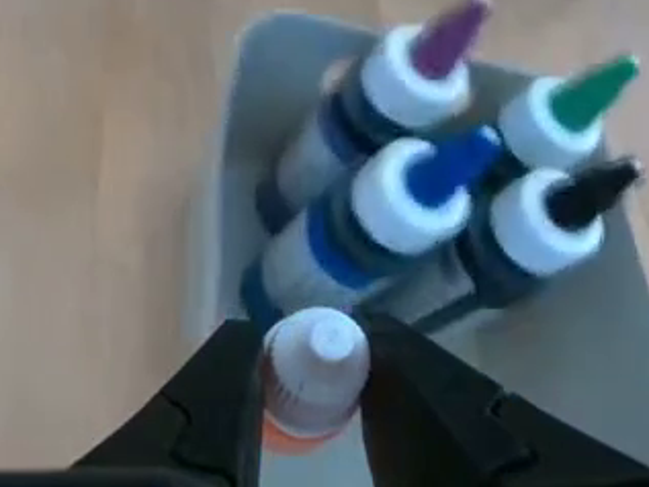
Input: Would you say the surface at [289, 217] or the surface at [508, 60] is farther from the camera?
Options: the surface at [289, 217] | the surface at [508, 60]
Output: the surface at [508, 60]
Input: distance from camera to the white cap at [316, 348]?
Options: 0.092 m | 0.048 m
Output: 0.092 m
Input: depth of the surface at [430, 193]
Options: 0.249 m | 0.173 m
Output: 0.173 m
Input: Along the viewing direction, how far away is the surface at [189, 352]?
Options: 0.138 m | 0.235 m | 0.401 m | 0.683 m
Output: 0.235 m
Input: How far is the surface at [555, 142] from me, looking through this camera?
Options: 0.119 m | 0.204 m
Output: 0.204 m
Input: For the log: distance between the white cap at [316, 348] and the surface at [289, 217]?
Options: 0.026 m | 0.047 m | 0.148 m | 0.083 m
Output: 0.148 m
